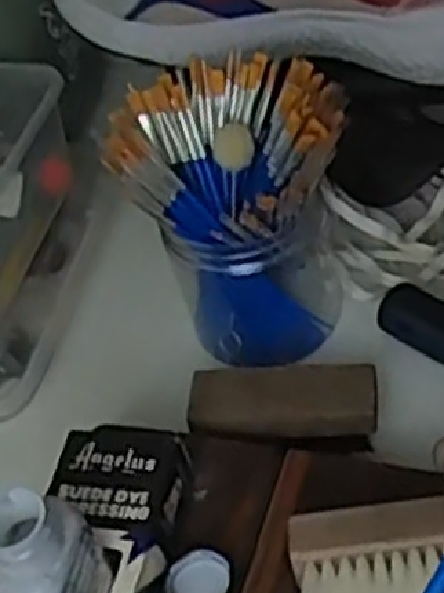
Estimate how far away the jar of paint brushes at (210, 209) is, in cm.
53.9
